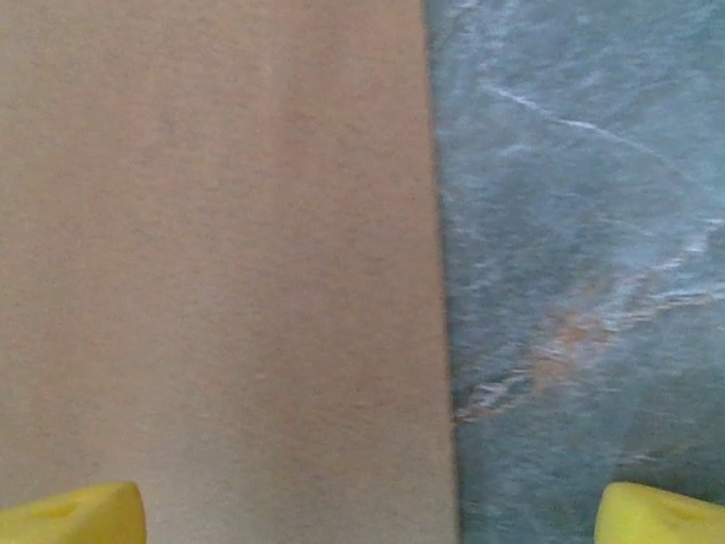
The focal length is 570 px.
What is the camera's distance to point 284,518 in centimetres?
10.5

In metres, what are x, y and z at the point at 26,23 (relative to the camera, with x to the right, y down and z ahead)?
(-0.065, -0.048, 0.111)

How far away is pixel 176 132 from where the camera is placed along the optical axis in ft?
0.343

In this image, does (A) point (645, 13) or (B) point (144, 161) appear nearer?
(A) point (645, 13)

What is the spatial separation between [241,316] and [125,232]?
2.8cm

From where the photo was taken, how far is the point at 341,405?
100 mm

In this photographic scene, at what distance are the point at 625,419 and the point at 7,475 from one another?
12.6 centimetres

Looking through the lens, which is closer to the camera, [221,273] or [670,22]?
[670,22]

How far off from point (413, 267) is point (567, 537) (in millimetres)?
53

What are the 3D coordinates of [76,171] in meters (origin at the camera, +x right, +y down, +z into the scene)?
(-0.055, -0.019, 0.111)

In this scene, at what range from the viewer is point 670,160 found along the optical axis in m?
0.085

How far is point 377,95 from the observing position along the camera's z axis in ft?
0.310

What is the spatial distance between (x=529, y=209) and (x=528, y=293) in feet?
0.045

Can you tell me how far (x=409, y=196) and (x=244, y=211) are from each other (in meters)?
0.030

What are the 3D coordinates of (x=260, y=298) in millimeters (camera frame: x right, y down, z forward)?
(-18, 5, 103)

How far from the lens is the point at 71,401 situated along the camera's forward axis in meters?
0.115

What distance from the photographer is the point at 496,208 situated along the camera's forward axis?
0.303 ft

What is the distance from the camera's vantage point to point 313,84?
97 millimetres

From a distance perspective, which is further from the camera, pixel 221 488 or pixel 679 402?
pixel 221 488

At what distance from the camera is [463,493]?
9.7 centimetres
